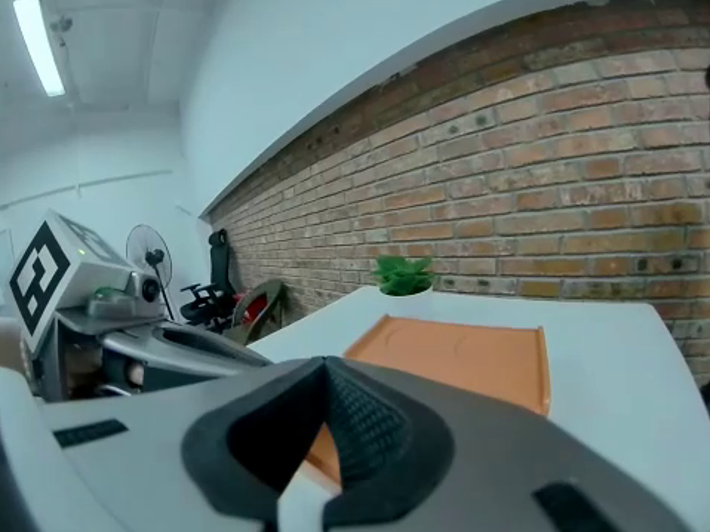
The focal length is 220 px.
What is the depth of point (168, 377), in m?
0.094
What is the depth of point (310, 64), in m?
0.736
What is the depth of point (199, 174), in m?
2.279
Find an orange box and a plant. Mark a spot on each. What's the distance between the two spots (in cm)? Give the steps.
Orange box: pixel (472, 351), depth ≈ 23.8 cm
Plant: pixel (405, 273), depth ≈ 40.6 cm
Offset in the image plane ≈ 9.0 cm
Depth offset = 40.6 - 23.8 = 16.8 cm
Total distance = √(offset in the image plane² + depth offset²) = √(9.0² + 16.8²) = 19.1 cm
